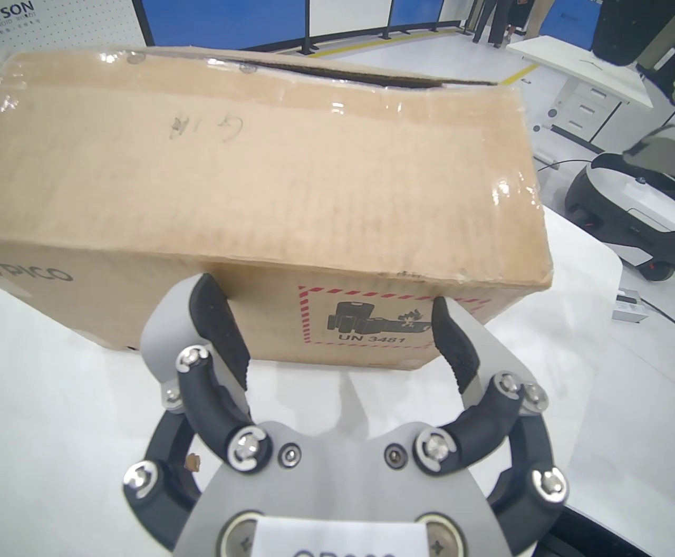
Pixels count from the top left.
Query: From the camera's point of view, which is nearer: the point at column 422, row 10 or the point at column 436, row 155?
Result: the point at column 436, row 155
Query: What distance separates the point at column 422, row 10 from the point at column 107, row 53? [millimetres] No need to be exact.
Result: approximately 4851 mm
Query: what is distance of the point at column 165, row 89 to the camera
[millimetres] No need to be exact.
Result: approximately 112 mm
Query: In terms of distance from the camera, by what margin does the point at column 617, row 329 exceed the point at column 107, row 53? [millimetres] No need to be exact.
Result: approximately 862 mm
